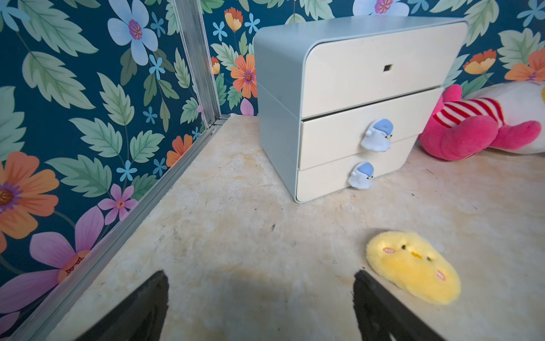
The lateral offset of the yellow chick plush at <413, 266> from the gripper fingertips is 12.2 centimeters right.
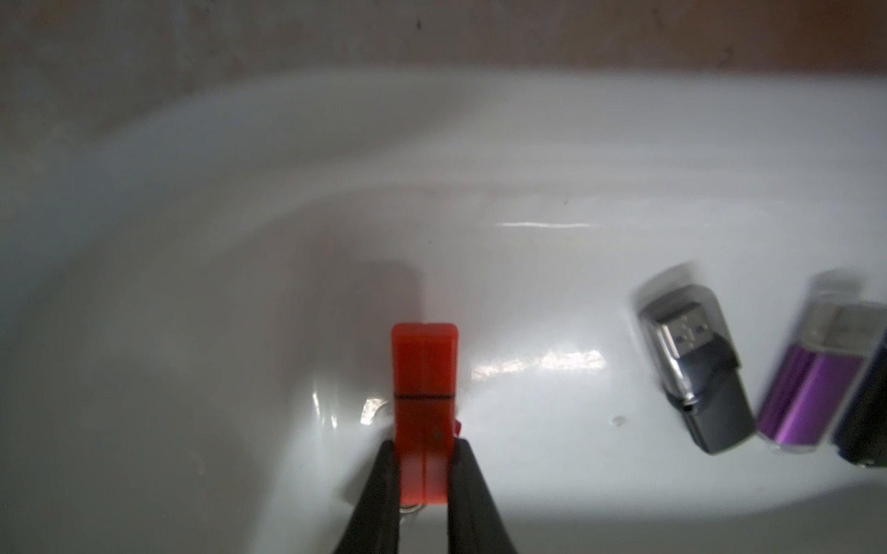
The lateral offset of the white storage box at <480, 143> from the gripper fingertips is 1.2 centimeters right.
